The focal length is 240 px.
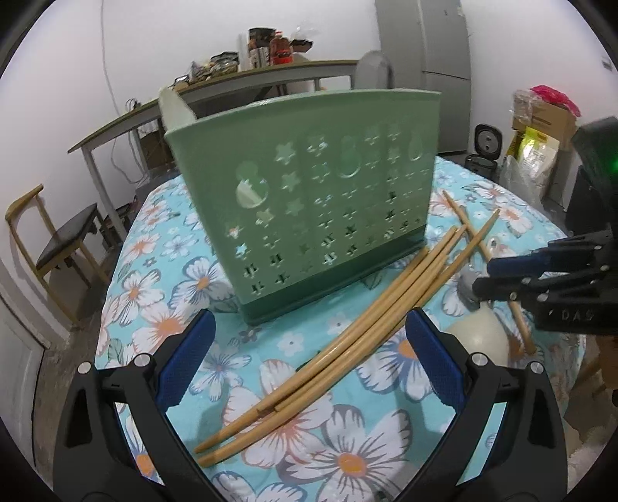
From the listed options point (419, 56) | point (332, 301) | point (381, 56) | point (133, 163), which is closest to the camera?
point (381, 56)

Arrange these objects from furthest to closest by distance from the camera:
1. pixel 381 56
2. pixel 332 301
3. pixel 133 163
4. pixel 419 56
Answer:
pixel 133 163, pixel 419 56, pixel 332 301, pixel 381 56

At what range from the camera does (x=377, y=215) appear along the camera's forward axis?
17.1 cm

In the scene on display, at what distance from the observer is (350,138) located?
12.6 cm

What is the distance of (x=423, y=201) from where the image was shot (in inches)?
7.40

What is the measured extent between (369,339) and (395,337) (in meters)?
0.019

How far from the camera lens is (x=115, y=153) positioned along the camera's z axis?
1.368 m

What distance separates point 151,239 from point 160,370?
0.276 metres

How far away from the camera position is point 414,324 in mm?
101

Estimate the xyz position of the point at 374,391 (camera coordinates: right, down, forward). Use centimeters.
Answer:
(3.8, 8.6, 11.7)

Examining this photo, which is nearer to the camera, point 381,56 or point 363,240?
point 381,56

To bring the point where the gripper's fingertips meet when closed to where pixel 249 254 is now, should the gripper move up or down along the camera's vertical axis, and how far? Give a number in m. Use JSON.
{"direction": "up", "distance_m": 0.029}

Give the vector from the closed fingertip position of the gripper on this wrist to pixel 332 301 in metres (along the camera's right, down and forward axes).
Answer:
(0.017, 0.008, 0.047)

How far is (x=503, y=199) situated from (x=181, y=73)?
2266 millimetres

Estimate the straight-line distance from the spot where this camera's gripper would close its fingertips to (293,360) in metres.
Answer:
0.043

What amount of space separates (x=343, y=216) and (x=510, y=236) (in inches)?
8.29

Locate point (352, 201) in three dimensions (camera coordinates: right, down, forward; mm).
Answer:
(28, -29, 153)

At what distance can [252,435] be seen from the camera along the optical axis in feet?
0.331

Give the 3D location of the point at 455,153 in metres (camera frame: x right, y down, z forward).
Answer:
(1.395, -0.884, 1.851)

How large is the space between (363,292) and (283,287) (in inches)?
2.43

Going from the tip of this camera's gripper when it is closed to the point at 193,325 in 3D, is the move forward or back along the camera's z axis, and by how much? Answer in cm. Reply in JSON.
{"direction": "back", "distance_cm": 3.6}

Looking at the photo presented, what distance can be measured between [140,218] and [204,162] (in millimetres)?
354

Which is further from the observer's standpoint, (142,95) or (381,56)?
(142,95)

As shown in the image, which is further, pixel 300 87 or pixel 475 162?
pixel 300 87

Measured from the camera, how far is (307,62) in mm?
631

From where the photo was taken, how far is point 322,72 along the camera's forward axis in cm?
69.0

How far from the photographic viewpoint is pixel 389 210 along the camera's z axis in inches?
6.85
